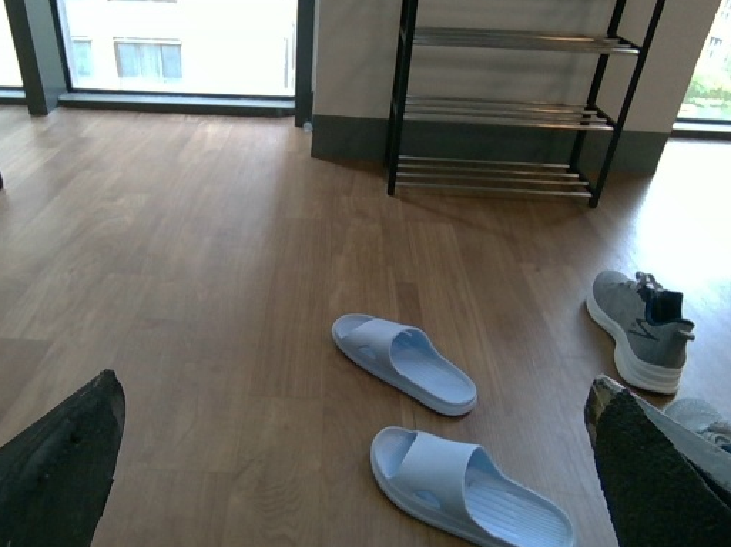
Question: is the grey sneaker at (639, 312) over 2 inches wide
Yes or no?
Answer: yes

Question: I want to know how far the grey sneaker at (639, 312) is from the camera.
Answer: The grey sneaker at (639, 312) sits about 31.3 inches away.

